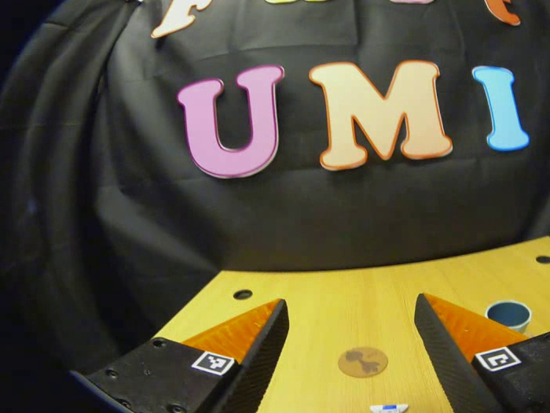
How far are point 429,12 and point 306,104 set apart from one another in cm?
51.0

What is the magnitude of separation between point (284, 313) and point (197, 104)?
25.22 inches

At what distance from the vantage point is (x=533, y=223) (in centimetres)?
49.0

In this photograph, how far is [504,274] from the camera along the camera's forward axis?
1.260 ft

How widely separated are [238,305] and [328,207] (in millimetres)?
354

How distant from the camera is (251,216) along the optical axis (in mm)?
664

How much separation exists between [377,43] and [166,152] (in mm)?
658

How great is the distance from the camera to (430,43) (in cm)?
44.5

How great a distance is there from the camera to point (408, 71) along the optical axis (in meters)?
0.48

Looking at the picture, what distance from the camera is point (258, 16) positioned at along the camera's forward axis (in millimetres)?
538

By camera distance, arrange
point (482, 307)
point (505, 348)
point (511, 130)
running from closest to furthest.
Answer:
point (505, 348), point (482, 307), point (511, 130)

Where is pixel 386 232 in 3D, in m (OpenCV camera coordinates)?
(0.286, 0.081, 0.606)

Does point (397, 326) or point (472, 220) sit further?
point (472, 220)

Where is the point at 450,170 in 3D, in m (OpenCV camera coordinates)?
(0.438, -0.103, 0.516)

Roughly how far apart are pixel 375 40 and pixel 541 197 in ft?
2.54

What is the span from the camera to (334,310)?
479 millimetres

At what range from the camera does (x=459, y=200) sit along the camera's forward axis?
0.53 metres

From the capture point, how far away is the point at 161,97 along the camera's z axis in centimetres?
62.9

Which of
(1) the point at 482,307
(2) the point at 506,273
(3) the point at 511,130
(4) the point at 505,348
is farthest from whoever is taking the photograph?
(3) the point at 511,130

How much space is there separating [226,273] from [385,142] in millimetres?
609

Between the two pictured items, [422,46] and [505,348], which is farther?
[422,46]

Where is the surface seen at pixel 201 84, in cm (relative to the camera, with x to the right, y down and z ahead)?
(-22.6, -35.9, 59.6)

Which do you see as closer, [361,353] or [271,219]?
[361,353]
